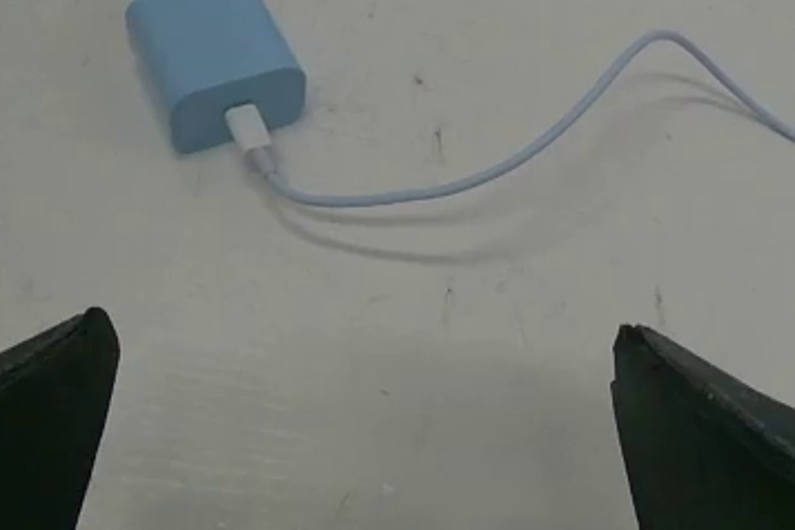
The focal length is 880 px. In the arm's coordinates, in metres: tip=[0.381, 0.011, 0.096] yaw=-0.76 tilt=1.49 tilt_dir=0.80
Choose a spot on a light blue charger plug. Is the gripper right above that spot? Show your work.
Light blue charger plug: pixel (214, 67)
Where the gripper would land: (321, 496)
Offset right in the image ≈ -0.040 m
Offset up in the image ≈ 0.111 m
Image right, in the arm's axes = (cos(yaw), sin(yaw)) = (cos(-0.76), sin(-0.76)) = (0.725, -0.689)
Image up, in the arm's axes = (-sin(yaw), cos(yaw)) = (0.689, 0.725)
Move = offset right × image right + offset up × image up = -0.040 × (0.725, -0.689) + 0.111 × (0.689, 0.725) = (0.047, 0.108) m
Goal = tip + move = (0.381, 0.011) + (0.047, 0.108) = (0.428, 0.119) m
Distance to move = √(0.047² + 0.108²) = 0.118 m
Lined up (within 0.02 m)? 0.118 ≥ 0.02, so no
